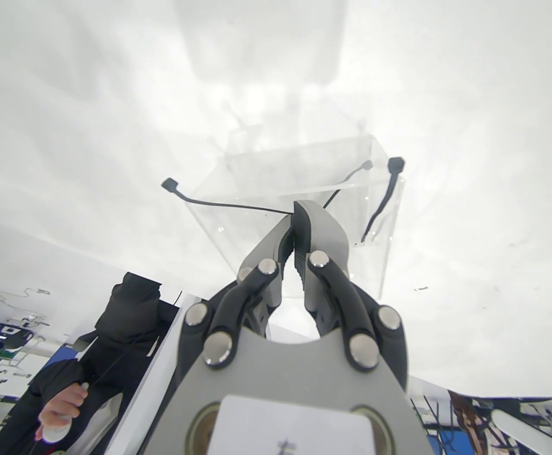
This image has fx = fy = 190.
> Compute the depth of the spot at (73, 397) in camera coordinates. Reply in plain English.
The spot at (73, 397) lies at roughly 60.5cm from the camera.
> What's the camera depth reading for the white label @ (293, 435)? Reply in plain English.
The camera is separated from the white label @ (293, 435) by 4.3cm.
> So how far away from us is the spot at (204, 131) in this picture? Reply in plain English.
Along the camera's viewing axis, the spot at (204, 131) is 10.9cm out.
